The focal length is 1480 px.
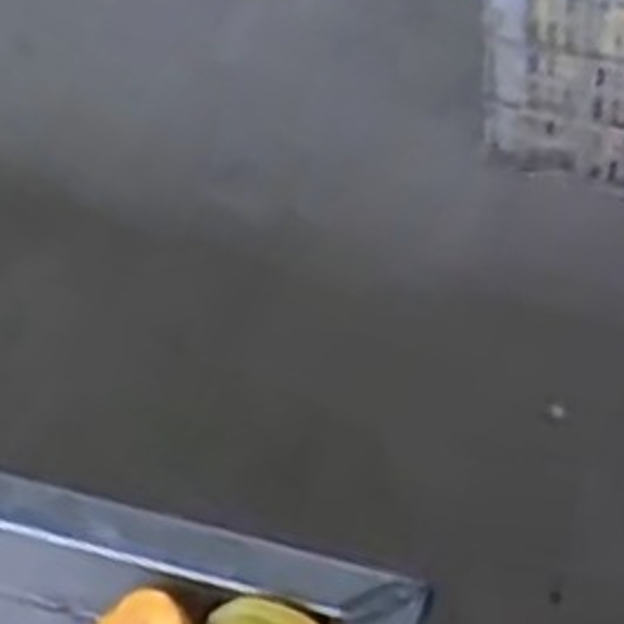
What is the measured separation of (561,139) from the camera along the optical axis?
1.508 meters

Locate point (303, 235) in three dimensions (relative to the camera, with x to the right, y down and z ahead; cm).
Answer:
(-0.9, -9.0, 177.2)

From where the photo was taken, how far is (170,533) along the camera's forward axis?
64.4cm

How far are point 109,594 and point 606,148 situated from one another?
0.970m

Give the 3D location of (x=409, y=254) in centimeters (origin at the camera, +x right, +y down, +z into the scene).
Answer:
(10.7, -6.3, 162.9)

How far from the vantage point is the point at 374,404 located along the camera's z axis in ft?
4.346

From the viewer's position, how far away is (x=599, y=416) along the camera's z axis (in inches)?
51.18

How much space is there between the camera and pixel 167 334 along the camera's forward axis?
140.8cm

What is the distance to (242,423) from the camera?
1.368 meters

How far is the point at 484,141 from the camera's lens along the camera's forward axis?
154.0 centimetres

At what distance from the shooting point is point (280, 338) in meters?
1.364

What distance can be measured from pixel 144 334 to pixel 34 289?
0.433 ft

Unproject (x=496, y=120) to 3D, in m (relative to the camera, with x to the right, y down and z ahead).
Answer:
(0.189, -0.195, 1.522)

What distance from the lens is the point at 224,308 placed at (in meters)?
1.381
